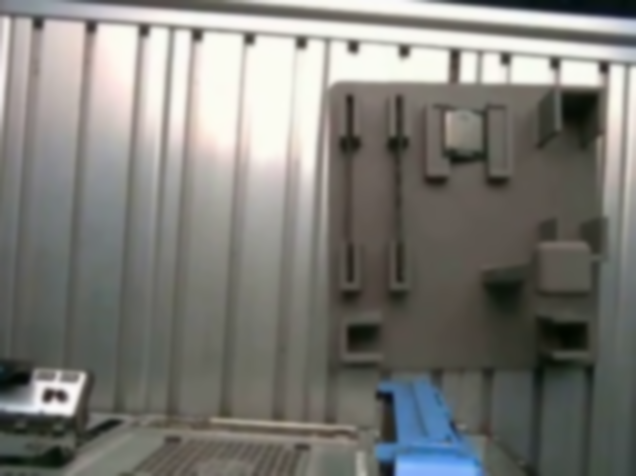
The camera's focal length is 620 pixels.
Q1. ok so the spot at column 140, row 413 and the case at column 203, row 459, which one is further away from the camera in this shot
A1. spot at column 140, row 413

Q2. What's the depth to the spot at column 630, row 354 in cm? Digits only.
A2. 45.1

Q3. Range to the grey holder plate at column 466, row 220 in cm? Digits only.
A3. 46.0

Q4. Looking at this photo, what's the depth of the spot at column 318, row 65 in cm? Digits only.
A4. 48.8

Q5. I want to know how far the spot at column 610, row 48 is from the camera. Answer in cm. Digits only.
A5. 47.7

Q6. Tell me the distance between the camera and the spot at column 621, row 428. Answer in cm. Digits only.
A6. 44.6

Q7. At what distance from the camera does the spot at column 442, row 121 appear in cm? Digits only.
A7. 46.0

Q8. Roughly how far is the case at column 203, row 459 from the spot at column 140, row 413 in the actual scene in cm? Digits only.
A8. 13.9

